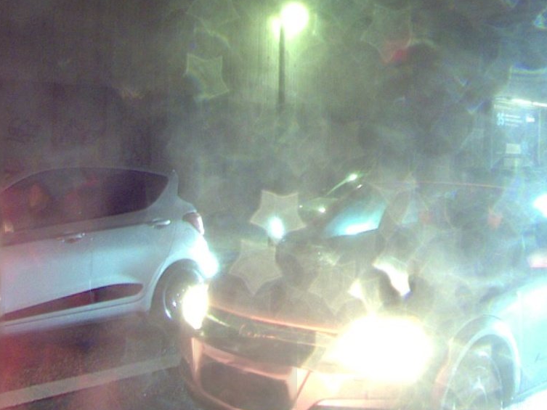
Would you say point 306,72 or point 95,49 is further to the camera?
point 306,72

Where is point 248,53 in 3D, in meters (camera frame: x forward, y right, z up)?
(15.79, -0.56, 3.22)

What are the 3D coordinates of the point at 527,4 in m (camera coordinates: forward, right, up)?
(18.62, 6.32, 4.86)

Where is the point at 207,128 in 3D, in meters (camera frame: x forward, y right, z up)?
(14.98, -1.40, 1.55)

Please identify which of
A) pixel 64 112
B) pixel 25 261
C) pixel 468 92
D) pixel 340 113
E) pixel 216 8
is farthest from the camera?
pixel 468 92

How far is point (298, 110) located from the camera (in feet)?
56.2

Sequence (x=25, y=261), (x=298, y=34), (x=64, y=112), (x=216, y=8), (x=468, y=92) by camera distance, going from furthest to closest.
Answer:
1. (x=468, y=92)
2. (x=298, y=34)
3. (x=216, y=8)
4. (x=64, y=112)
5. (x=25, y=261)

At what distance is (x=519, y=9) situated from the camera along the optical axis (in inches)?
768

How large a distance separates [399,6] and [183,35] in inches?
276

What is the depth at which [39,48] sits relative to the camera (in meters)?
11.9

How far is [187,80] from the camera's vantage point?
1446cm

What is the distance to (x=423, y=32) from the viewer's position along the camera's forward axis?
2247 cm

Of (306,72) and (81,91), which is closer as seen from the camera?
(81,91)

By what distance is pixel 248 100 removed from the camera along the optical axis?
15865 mm

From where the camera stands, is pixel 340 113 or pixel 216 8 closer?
pixel 216 8

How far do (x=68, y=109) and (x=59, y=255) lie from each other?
7539 millimetres

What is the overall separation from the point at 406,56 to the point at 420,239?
15.8 meters

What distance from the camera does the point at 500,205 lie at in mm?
4834

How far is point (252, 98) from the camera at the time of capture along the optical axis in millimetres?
15962

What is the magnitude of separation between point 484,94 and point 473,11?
4.91 m

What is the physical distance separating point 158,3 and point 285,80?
155 inches

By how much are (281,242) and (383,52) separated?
15.7m

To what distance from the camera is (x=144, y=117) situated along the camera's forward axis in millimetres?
13743
